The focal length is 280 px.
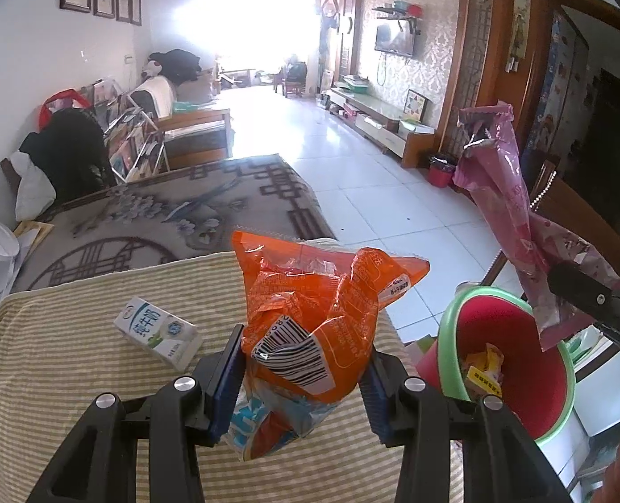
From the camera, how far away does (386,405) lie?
70mm

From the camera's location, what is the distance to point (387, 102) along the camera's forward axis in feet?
9.54

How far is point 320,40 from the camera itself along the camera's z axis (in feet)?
12.27

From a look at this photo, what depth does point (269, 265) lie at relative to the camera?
0.13 m

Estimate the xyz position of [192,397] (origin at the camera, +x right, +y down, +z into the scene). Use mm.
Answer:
(-34, 42, 66)

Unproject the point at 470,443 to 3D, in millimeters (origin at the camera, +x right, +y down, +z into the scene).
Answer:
(47, 54, 54)

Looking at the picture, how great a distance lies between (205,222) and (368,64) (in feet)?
11.98

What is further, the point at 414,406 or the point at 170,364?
the point at 170,364

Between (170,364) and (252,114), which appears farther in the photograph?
(252,114)

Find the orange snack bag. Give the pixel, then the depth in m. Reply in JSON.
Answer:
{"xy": [318, 317], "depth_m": 0.091}

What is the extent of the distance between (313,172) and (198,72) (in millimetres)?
2093

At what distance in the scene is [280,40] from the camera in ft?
12.75

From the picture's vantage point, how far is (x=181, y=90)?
248.8 cm

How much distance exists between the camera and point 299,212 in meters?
0.52

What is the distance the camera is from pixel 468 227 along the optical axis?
1832 mm

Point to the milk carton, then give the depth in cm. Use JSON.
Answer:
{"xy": [159, 331], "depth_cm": 27.5}

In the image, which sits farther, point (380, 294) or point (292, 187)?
point (292, 187)

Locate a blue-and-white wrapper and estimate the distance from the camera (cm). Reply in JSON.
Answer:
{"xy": [264, 424], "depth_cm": 9.1}

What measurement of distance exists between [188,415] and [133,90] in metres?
2.24

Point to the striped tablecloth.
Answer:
(76, 401)

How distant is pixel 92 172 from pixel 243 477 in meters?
0.96
